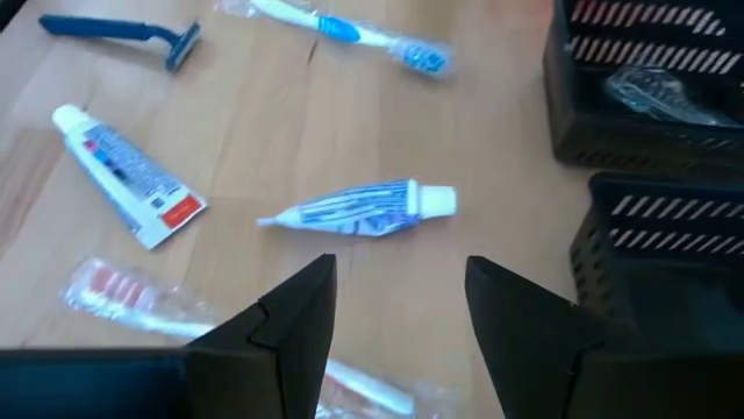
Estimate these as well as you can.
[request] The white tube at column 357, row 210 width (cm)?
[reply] 2.4 cm wide.
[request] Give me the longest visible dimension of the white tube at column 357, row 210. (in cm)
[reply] Approximately 9.2 cm.
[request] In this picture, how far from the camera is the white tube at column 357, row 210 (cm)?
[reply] Estimated at 18.5 cm.
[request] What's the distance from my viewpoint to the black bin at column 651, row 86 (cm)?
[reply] The depth is 24.6 cm.
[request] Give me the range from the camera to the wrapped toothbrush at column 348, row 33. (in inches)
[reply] Roughly 10.5 in from the viewpoint.
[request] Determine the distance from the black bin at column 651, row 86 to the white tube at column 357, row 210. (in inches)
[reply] It comes to 8.5 in.
